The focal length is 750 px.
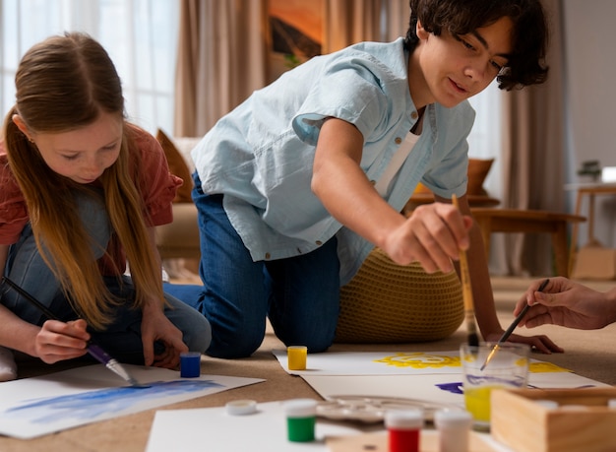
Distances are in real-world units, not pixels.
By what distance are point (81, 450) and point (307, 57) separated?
4098mm

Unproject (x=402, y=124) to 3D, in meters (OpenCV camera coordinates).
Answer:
(0.18, -0.19, 1.43)

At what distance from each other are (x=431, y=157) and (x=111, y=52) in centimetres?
271

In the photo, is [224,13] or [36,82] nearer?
[36,82]

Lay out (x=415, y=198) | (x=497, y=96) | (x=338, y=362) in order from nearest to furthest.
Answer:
1. (x=338, y=362)
2. (x=415, y=198)
3. (x=497, y=96)

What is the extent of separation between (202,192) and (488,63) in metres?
0.76

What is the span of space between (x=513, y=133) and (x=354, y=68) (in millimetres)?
4133

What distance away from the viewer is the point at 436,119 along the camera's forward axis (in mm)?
1571

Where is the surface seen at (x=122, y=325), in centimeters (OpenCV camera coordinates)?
(-35, 19, 142)

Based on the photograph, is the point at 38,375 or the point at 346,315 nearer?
the point at 38,375

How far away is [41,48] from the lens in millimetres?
1199

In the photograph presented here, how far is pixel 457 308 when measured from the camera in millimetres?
1889

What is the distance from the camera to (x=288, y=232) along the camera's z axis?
162 cm

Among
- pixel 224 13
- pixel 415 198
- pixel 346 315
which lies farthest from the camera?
pixel 224 13

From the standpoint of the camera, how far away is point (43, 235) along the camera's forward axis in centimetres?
126

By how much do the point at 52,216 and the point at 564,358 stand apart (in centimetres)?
106

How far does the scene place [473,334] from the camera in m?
0.92

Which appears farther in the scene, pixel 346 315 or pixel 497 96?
pixel 497 96

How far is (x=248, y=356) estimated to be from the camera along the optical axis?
159 cm

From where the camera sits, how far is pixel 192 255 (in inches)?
121

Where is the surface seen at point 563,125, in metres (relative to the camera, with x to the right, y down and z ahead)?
(1.81, -0.71, 5.29)

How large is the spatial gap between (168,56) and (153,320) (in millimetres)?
3034

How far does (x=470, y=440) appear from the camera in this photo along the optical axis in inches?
32.3
